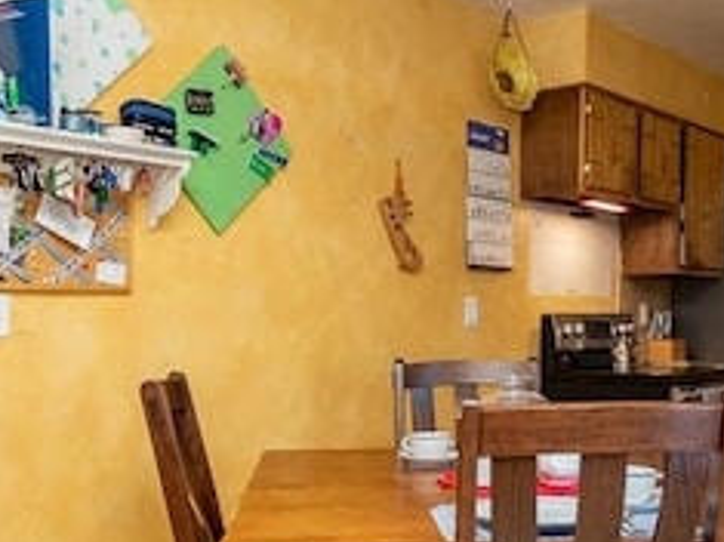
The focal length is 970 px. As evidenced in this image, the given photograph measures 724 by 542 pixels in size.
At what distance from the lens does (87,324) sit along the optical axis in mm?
2670

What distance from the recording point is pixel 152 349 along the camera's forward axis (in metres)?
2.82

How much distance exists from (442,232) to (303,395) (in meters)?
0.96

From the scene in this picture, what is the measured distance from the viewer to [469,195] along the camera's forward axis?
13.1 feet

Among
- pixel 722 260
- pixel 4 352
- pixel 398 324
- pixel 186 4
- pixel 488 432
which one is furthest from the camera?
pixel 722 260

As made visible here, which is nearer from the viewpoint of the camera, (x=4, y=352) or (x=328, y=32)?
(x=4, y=352)

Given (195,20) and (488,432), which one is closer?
(488,432)

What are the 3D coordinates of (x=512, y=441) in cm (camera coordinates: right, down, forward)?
(22, 25, 136)

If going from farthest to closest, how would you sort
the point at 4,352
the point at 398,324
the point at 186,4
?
the point at 398,324, the point at 186,4, the point at 4,352

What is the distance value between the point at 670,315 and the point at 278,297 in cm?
306

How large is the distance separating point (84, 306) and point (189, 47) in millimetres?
848

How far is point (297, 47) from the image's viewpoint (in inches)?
130

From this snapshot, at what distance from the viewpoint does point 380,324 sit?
3.54m

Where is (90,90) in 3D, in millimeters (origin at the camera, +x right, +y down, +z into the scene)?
(-726, -473, 2725)

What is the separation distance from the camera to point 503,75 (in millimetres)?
3983

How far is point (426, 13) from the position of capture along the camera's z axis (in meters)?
3.81

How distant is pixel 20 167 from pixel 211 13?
84cm

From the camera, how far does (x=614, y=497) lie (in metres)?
1.42

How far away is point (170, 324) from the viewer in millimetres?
2870

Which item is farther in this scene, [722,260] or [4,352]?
[722,260]

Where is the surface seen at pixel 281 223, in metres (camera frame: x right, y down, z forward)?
(-0.26, -0.14, 3.21)

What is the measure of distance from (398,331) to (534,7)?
151 centimetres

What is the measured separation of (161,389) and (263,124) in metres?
1.47
